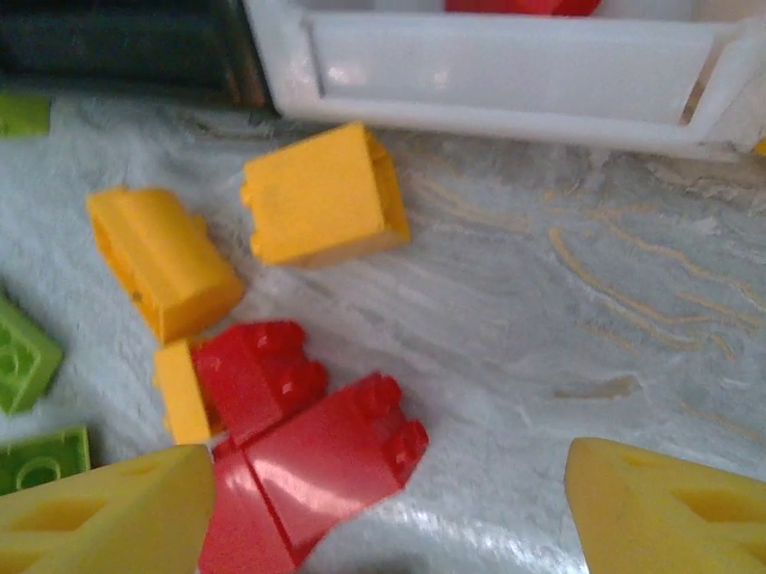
Query: The white bin at x=658, y=77 is the destination. Which way should the yellow-orange lego at x=323, y=196 be pushed: left or right?
Options: left | right
Result: right
Query: Measured directly from the gripper's fingertips, is the square green brick at x=30, y=355 at most 10cm away?
Options: No | Yes
Result: No
Query: To reach the white bin at x=658, y=77, which vertical direction in the picture must the yellow-orange lego at x=323, y=196 travel?
Options: up | down
Result: up
